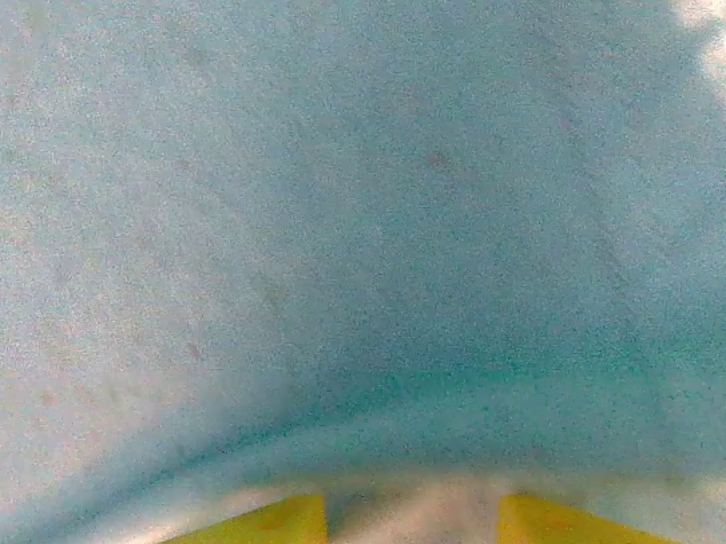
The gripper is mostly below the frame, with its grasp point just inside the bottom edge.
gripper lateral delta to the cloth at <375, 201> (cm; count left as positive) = 0.6
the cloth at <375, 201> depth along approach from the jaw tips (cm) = 1.2
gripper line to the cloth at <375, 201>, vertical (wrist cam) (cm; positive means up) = 5.4
